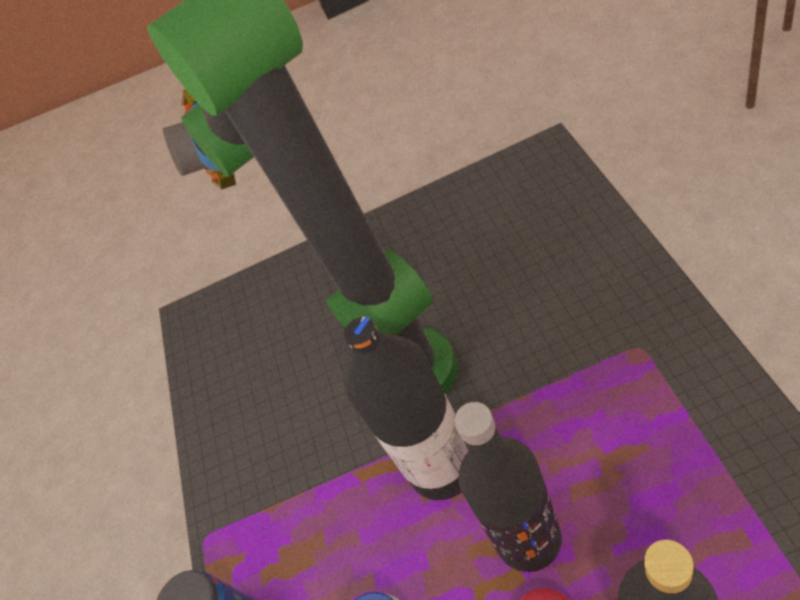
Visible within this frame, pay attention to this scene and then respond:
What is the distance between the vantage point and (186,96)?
1008mm

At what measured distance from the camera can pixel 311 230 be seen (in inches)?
28.34

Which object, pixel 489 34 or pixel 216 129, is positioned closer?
pixel 216 129

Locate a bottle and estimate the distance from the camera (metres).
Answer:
(404, 408), 0.686 metres

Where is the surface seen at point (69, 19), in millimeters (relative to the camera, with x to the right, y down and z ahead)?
(-1460, -1239, 3167)

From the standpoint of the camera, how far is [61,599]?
1.90 meters

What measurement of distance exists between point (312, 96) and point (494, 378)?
7.310 feet

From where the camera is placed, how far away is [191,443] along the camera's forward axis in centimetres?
102.2

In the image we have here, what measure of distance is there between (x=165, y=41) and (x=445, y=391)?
555 millimetres

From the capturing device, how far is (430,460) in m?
0.78

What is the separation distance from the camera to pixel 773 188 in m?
2.01

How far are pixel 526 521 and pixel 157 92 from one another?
10.193 ft

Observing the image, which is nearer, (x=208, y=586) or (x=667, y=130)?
(x=208, y=586)

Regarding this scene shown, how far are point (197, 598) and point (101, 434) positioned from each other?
1625 mm

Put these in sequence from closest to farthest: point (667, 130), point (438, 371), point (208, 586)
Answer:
point (208, 586)
point (438, 371)
point (667, 130)

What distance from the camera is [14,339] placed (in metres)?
2.57

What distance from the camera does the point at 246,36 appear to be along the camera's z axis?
56.3 centimetres

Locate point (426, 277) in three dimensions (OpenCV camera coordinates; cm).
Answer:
(4.0, -3.4, 107.6)
